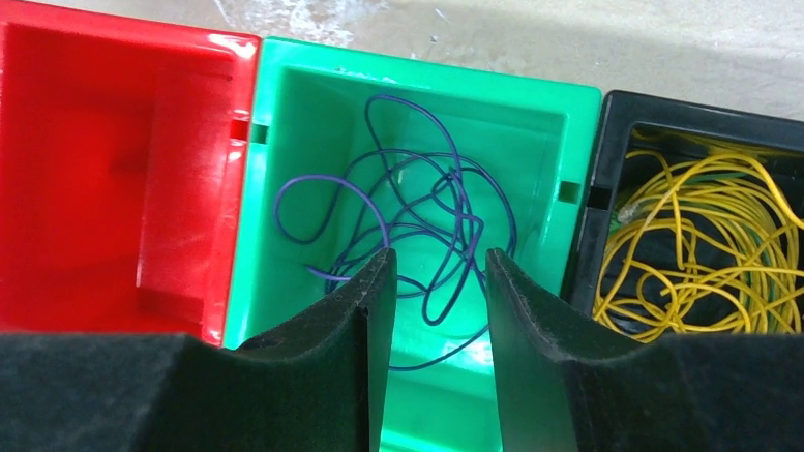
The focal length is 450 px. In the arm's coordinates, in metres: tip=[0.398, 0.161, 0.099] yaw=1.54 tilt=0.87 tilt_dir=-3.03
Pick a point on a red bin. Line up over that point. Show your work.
Red bin: pixel (127, 90)
Going straight down, the gripper lands at: (467, 235)
Error right in the image ≈ -0.176 m
Error up in the image ≈ 0.076 m
Image right, in the arm's axes = (cos(yaw), sin(yaw)) = (cos(1.54), sin(1.54)) = (0.031, 1.000)
Image up, in the arm's axes = (-sin(yaw), cos(yaw)) = (-1.000, 0.031)
Move = error right × image right + error up × image up = -0.176 × (0.031, 1.000) + 0.076 × (-1.000, 0.031) = (-0.081, -0.174) m
Goal = tip + move = (0.398, 0.161) + (-0.081, -0.174) = (0.317, -0.013) m
Distance to move = √((-0.081)² + (-0.174)²) = 0.192 m
Lined up before moving (within 0.02 m)? 0.192 ≥ 0.02, so no
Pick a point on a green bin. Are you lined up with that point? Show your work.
Green bin: pixel (444, 395)
Going straight down, the gripper lands at: (467, 235)
Error right in the image ≈ -0.012 m
Error up in the image ≈ -0.085 m
Image right, in the arm's axes = (cos(yaw), sin(yaw)) = (cos(1.54), sin(1.54)) = (0.031, 1.000)
Image up, in the arm's axes = (-sin(yaw), cos(yaw)) = (-1.000, 0.031)
Move = error right × image right + error up × image up = -0.012 × (0.031, 1.000) + (-0.085) × (-1.000, 0.031) = (0.085, -0.015) m
Goal = tip + move = (0.398, 0.161) + (0.085, -0.015) = (0.483, 0.146) m
Distance to move = √(0.085² + (-0.015)²) = 0.086 m
Lined up (within 0.02 m)? 0.086 ≥ 0.02, so no
